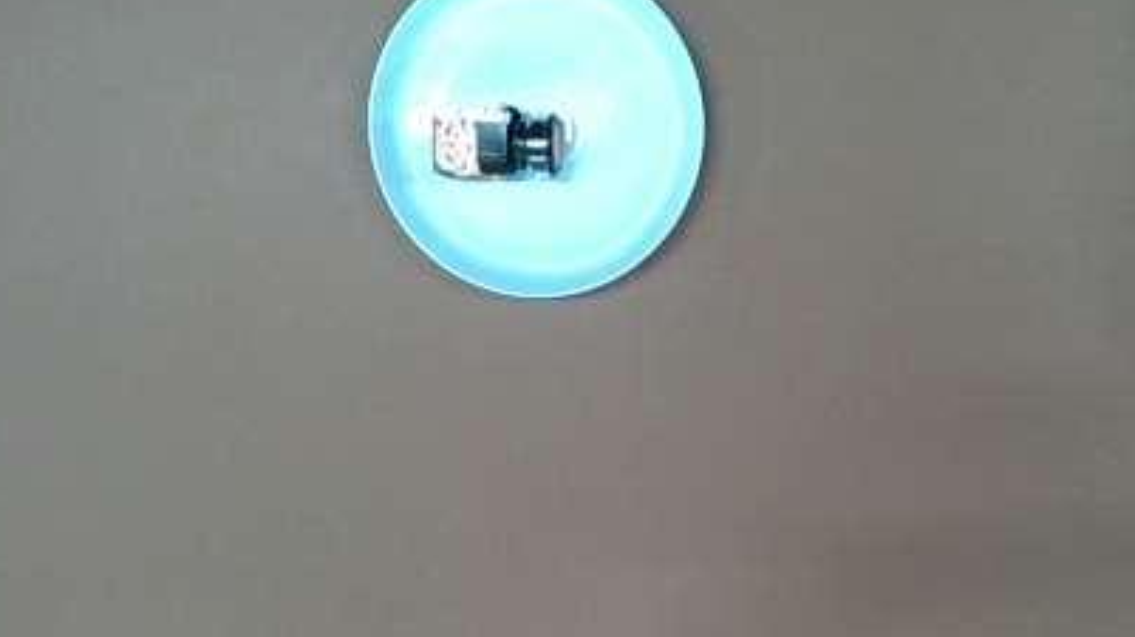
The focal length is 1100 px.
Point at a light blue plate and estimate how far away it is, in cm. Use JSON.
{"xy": [547, 35], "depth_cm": 60.2}
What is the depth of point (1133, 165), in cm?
61.1
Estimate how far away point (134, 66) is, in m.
0.617
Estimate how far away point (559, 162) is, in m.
0.611
